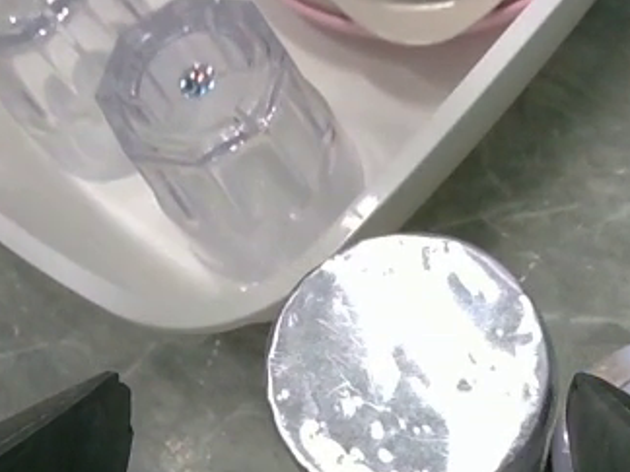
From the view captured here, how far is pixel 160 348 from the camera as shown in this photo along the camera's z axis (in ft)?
1.08

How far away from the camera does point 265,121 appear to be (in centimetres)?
25.2

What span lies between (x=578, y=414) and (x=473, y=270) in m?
0.03

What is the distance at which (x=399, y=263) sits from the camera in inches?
6.08

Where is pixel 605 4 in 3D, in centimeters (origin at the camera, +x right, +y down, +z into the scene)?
(12.9, -10.2, 33.7)

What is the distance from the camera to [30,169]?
367mm

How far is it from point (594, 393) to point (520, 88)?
20.7 centimetres

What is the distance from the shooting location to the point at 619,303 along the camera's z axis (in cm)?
28.6

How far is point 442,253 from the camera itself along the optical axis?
15.3 centimetres

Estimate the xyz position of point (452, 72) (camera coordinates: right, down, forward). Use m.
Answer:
(0.060, -0.071, 0.337)

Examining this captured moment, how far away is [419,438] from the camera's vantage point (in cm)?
13.9

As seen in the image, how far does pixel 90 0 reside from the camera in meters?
0.30

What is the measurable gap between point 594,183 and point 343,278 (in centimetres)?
18.8

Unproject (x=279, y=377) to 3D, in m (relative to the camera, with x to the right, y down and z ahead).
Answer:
(-0.007, 0.028, 0.151)

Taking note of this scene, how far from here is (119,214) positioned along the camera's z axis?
35.5cm

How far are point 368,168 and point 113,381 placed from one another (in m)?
0.21

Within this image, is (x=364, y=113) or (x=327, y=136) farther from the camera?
(x=364, y=113)

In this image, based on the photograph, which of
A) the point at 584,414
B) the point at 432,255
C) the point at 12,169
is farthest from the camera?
the point at 12,169

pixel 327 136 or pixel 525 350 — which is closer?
pixel 525 350

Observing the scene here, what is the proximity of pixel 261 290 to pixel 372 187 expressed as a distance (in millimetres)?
47

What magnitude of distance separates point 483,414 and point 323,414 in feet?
0.10

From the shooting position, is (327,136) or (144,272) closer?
(327,136)

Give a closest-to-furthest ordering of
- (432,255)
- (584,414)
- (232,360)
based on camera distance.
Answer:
(584,414), (432,255), (232,360)
